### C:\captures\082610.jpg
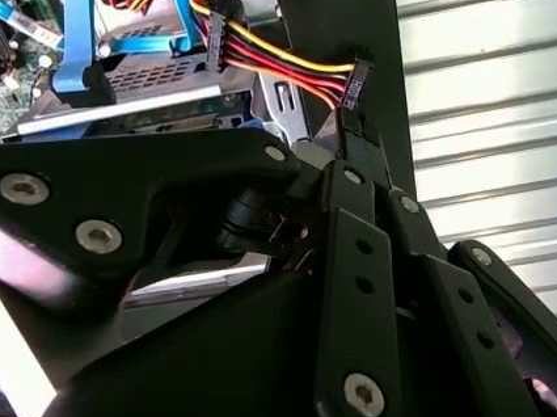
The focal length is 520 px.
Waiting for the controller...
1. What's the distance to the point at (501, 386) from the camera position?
7.7 cm
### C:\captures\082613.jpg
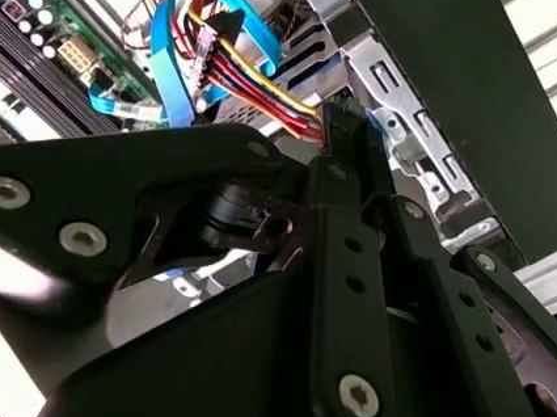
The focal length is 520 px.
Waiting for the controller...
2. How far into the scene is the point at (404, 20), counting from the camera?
15.5 cm
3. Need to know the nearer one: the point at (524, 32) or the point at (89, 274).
the point at (89, 274)
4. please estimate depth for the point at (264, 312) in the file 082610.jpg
8.1 cm
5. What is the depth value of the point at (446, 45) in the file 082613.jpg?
15.9 cm
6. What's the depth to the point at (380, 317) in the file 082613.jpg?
7.9 cm
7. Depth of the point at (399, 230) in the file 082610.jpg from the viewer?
11.5 cm
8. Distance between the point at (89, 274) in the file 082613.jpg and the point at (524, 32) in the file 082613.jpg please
34.3 cm
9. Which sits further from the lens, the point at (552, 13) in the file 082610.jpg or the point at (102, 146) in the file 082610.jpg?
the point at (552, 13) in the file 082610.jpg
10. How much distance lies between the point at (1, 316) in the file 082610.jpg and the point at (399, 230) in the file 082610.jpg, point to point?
7.7 cm
